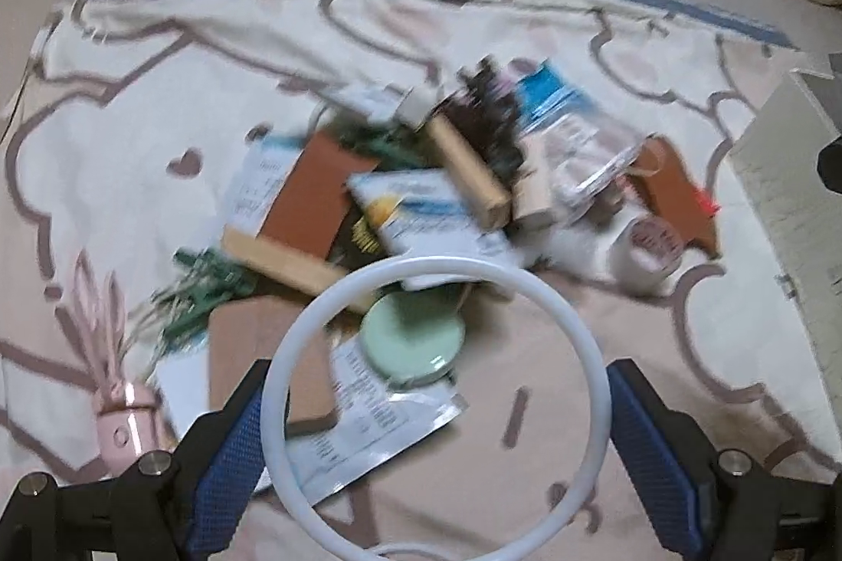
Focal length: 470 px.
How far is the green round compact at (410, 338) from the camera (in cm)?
25.3
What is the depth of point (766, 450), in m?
0.267
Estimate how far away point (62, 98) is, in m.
0.291
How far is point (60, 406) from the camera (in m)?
0.204
